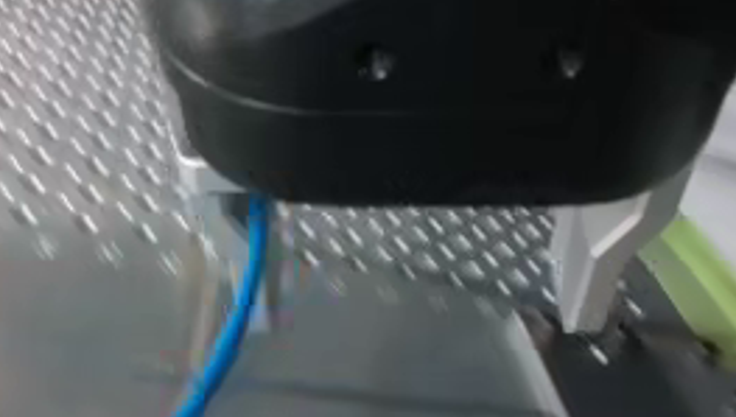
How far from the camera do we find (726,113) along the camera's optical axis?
2.250ft

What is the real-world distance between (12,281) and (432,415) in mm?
137

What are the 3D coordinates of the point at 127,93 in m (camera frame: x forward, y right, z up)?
(0.389, -0.109, 0.052)

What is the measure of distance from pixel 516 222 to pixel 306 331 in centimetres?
14.6

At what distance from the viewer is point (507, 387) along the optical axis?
0.286 metres

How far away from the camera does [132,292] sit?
0.894 ft

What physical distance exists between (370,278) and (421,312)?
24mm

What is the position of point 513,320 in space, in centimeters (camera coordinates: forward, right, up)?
(32.2, 5.5, -4.3)

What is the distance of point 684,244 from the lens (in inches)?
16.70

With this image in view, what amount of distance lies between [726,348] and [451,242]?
0.121 meters

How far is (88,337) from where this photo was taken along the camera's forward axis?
0.250 meters

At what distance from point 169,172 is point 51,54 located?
106mm

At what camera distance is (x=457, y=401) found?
273 millimetres

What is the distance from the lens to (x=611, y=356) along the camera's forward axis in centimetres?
31.4

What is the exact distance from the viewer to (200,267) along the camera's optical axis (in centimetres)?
29.4

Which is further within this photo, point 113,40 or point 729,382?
point 113,40

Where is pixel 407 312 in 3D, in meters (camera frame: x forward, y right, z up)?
(0.307, 0.014, -0.038)

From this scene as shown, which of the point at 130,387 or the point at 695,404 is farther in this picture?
the point at 695,404

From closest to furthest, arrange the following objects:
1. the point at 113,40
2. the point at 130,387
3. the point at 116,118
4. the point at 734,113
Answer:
1. the point at 130,387
2. the point at 116,118
3. the point at 113,40
4. the point at 734,113

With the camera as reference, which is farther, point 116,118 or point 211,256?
point 116,118

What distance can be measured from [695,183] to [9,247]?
0.387 metres

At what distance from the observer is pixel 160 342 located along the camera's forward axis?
25.7cm

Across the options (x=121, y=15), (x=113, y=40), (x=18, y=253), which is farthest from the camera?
(x=121, y=15)
